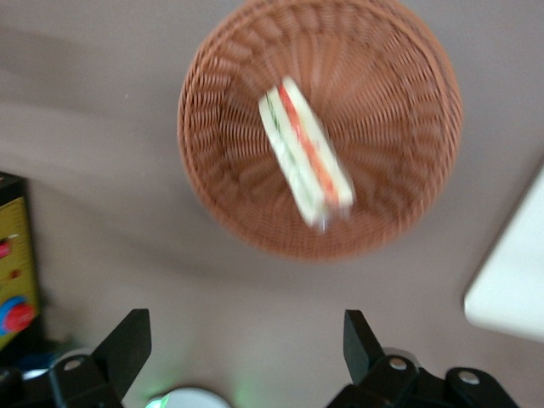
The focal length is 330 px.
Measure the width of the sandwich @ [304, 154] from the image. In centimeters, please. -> Roughly 5.1 cm.
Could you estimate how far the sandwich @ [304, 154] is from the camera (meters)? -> Estimated at 0.313 m.
